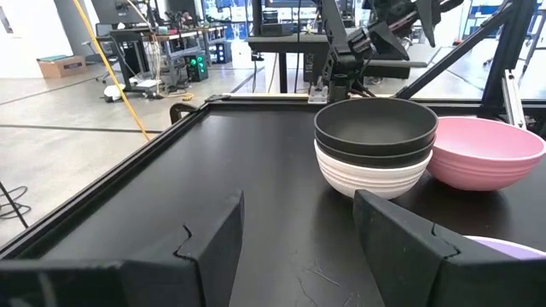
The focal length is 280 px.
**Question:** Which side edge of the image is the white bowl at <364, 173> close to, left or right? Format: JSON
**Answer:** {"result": "right"}

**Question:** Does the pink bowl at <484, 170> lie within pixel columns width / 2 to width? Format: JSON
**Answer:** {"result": "yes"}

